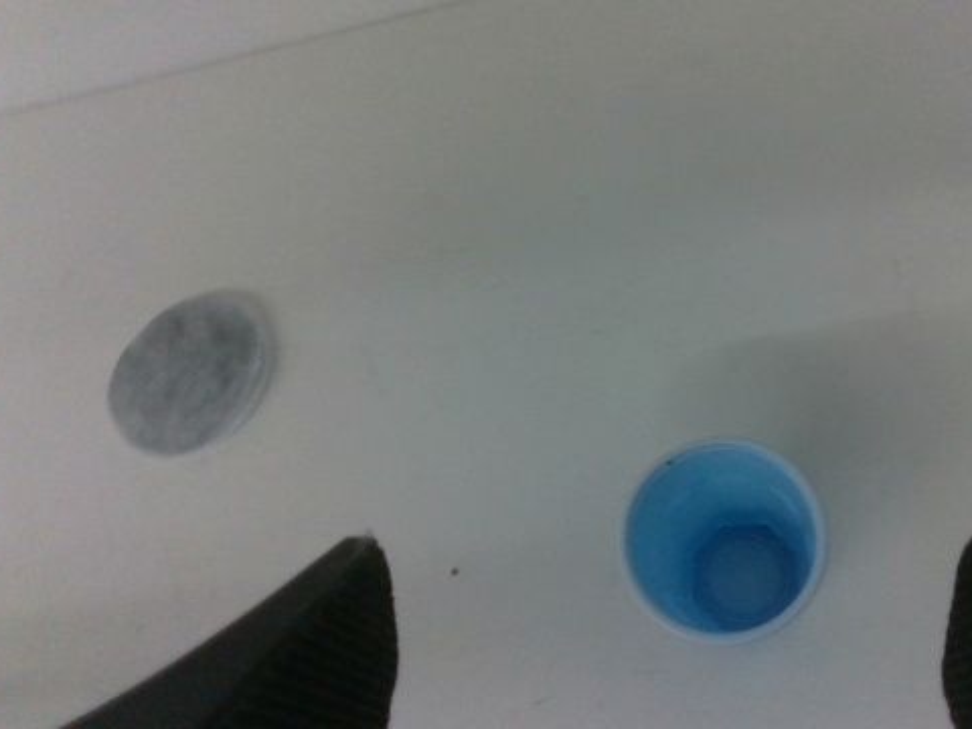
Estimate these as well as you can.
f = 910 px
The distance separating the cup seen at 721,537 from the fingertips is 10.3 inches.
